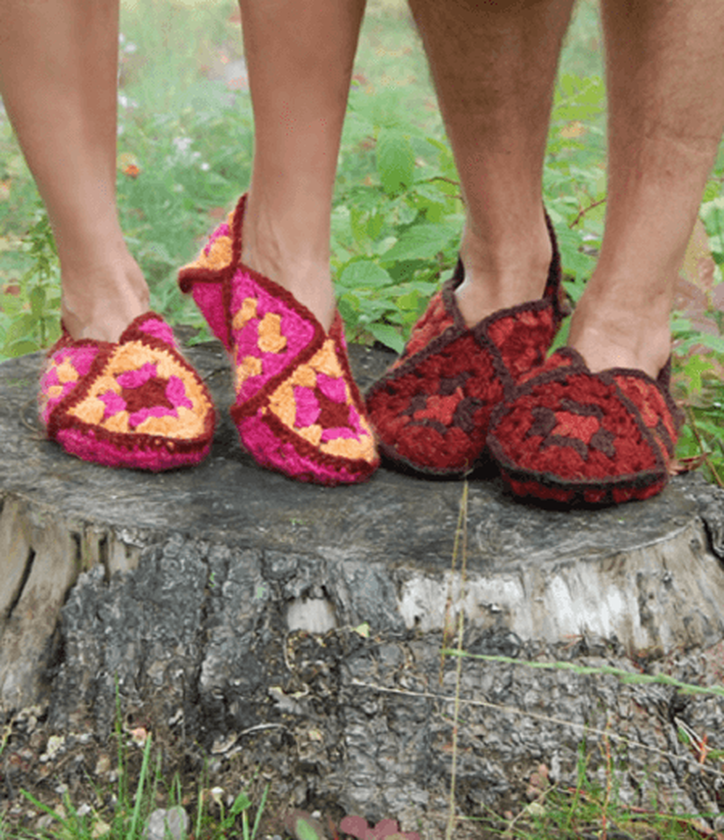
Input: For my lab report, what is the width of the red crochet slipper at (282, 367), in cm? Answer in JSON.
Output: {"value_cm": 9.4}
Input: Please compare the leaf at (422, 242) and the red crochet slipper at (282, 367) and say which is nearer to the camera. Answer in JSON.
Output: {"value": "red crochet slipper"}
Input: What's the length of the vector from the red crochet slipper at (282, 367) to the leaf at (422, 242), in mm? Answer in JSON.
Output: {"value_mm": 243}
